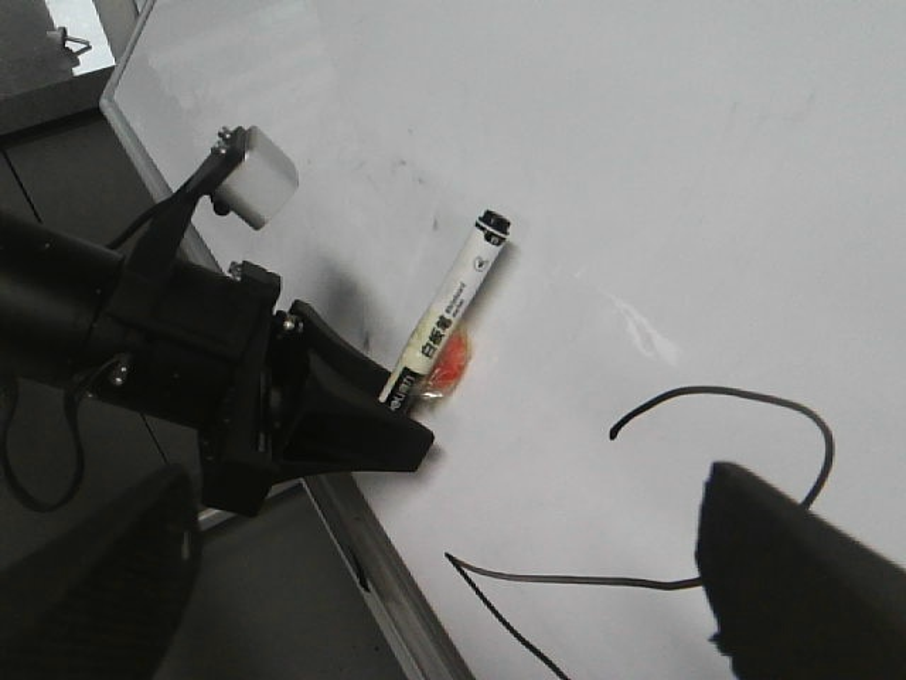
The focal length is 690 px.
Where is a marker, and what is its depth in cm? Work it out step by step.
Location: (457, 291)
Edge pixels: (430, 303), (460, 320)
Apparent span = √((460 − 430)² + (320 − 303)²) = 34 px
True span ≈ 1.5 cm
Depth = focal length × true span / apparent span = 690 × 1.5 / 34 = 30.4 cm
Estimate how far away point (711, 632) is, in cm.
10.0
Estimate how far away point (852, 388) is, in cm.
21.6
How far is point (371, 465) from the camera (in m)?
0.297
